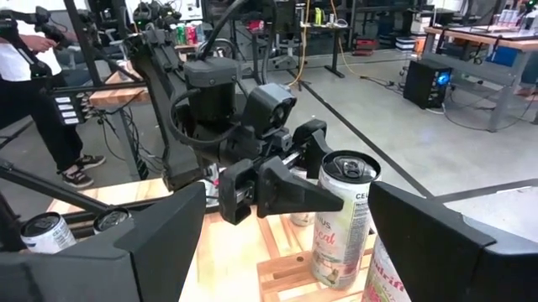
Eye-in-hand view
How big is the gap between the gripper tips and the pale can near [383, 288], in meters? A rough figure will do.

Around 0.18 m to the pale can near [383, 288].

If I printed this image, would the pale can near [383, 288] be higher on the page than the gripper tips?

No.

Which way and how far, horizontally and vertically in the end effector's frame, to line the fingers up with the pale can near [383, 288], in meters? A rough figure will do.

Shift 0.09 m right and 0.14 m down.

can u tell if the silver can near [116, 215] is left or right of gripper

For the silver can near [116, 215], it's left.

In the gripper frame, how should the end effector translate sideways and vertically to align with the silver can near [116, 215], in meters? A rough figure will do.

It's 0.26 m left and 0.21 m down.

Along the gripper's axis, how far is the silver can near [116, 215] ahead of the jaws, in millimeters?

Around 288 mm forward.

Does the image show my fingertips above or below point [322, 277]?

In the image, the fingertips are above point [322, 277].

